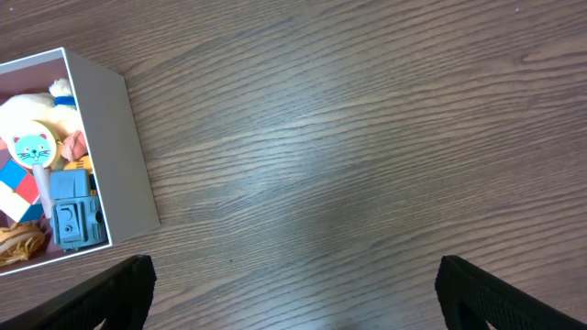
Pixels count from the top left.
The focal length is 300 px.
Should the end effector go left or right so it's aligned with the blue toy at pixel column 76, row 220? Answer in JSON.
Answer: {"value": "left"}
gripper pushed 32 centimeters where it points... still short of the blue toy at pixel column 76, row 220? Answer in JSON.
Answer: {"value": false}
